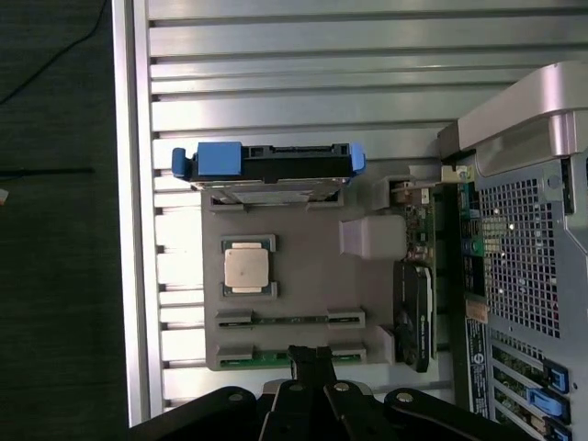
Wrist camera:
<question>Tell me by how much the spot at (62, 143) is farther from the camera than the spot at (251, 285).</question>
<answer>87.5 cm</answer>
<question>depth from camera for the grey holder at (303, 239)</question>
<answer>37.3 cm</answer>
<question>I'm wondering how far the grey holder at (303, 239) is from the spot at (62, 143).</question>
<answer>121.4 cm</answer>
